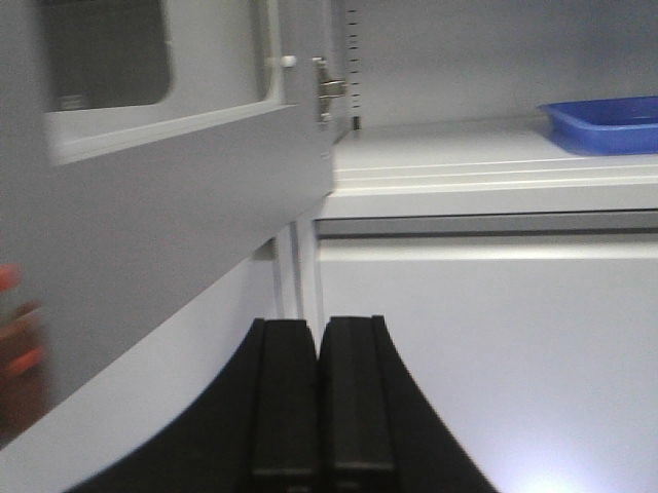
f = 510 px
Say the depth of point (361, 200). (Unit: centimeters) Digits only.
50.2

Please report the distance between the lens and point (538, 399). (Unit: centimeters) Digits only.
51.9

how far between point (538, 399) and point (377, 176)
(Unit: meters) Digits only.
0.281

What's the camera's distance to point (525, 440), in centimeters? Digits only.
53.6

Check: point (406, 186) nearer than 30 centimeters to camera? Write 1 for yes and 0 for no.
0

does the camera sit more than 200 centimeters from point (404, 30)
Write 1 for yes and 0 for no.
0

